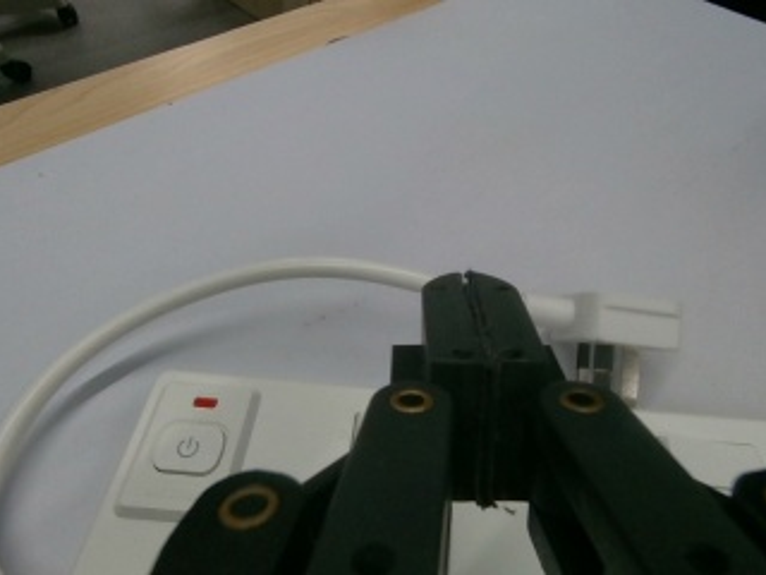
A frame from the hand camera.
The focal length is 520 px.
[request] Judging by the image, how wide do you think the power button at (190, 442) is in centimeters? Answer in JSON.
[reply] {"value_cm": 1.9}
